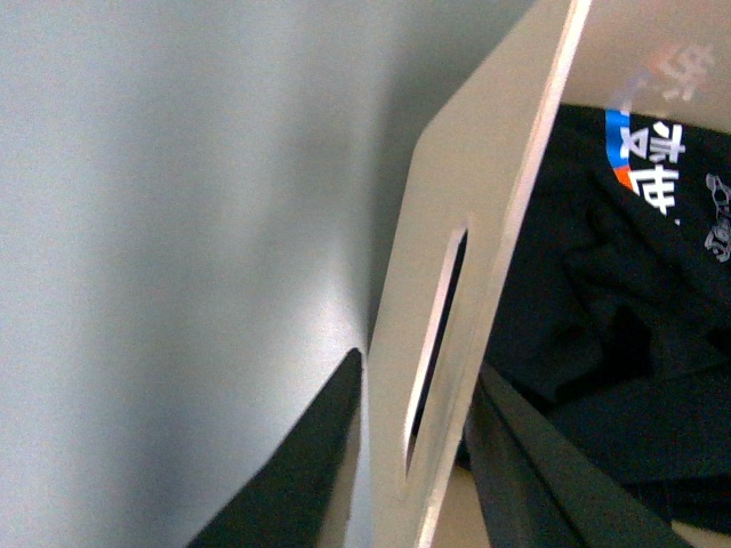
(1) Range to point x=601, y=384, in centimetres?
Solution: approximately 28.0 centimetres
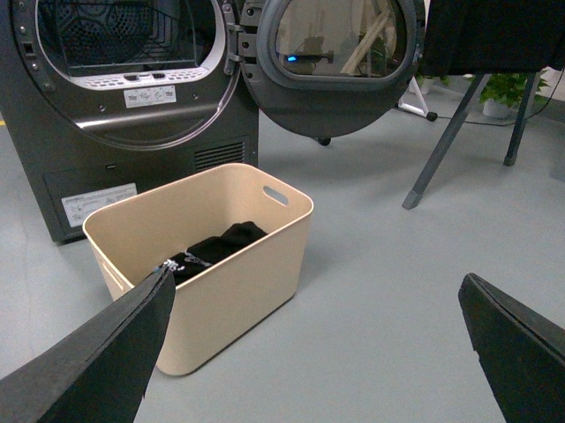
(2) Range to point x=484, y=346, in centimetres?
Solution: approximately 9.0 centimetres
